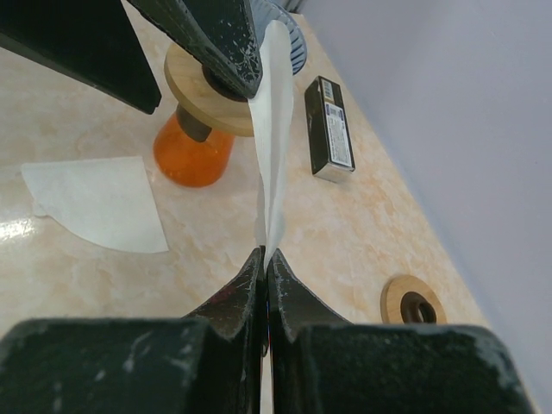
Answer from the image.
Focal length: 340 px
How much further from the camera does the spot at pixel (482, 141) appear to be than the spot at pixel (112, 86), in millimetres? -> 368 millimetres.
Is the spot at pixel (101, 205) in excess of 600 millimetres from the lens? -> No.
Estimate the camera's range to the spot at pixel (543, 105). Report lengths in millimetres. -> 463 millimetres.
how far away is the spot at pixel (482, 141) from the spot at pixel (101, 205)
Report lengths in millimetres. -> 549 millimetres.
For this image, determine the depth of the spot at pixel (410, 236). Report lengths in millimetres. -> 567 millimetres.
dist the spot at pixel (468, 179) to the spot at pixel (112, 86), in millimetres? -> 562 millimetres.
